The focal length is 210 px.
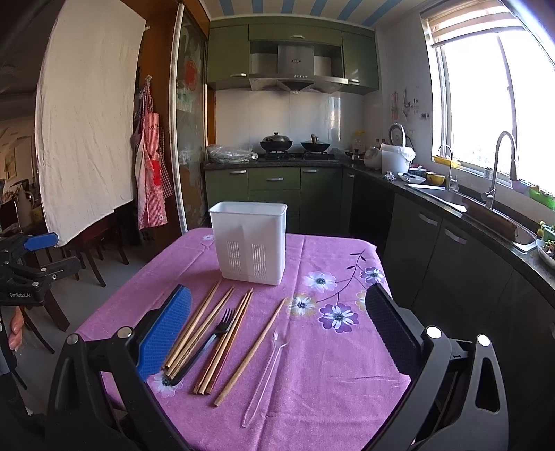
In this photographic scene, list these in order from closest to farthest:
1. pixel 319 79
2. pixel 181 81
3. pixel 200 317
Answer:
pixel 200 317 → pixel 181 81 → pixel 319 79

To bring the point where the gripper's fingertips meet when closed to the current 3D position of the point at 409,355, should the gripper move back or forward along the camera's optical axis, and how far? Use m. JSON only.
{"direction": "back", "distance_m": 0.069}

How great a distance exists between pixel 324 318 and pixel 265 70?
97.37 inches

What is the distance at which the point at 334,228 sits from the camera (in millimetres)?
2125

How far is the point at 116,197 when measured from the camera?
1017 millimetres

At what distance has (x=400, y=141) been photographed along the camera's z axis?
4.657ft

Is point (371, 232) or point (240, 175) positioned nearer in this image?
point (371, 232)

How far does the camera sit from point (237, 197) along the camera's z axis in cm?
195.4

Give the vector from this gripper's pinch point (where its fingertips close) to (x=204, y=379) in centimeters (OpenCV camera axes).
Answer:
(-9.9, 17.1, 10.0)

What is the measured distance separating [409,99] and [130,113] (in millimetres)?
2217

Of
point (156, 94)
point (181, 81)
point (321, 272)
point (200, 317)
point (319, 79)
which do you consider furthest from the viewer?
point (319, 79)

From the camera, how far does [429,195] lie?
842 millimetres

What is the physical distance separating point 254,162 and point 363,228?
1091mm

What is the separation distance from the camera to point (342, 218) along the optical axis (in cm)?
195.1

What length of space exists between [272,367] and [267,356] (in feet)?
0.07

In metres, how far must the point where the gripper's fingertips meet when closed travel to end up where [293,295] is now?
0.29

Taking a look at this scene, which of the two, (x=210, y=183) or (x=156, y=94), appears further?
(x=210, y=183)

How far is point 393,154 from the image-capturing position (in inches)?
47.78

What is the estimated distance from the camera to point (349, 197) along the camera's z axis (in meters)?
1.76

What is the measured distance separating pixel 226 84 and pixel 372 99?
159.0cm

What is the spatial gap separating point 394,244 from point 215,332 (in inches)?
43.08

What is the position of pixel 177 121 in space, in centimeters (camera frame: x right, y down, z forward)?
(-68.5, -74.9, 124.0)

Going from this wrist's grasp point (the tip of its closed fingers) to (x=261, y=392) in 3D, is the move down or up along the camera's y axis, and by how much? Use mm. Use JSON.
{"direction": "down", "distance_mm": 178}

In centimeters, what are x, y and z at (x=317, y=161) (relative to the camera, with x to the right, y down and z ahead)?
(37.9, -62.2, 186.7)

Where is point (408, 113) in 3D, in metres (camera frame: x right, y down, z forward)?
(1.182, -1.036, 1.433)

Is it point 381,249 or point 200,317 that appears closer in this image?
point 200,317

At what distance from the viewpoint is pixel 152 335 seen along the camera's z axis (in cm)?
7.0
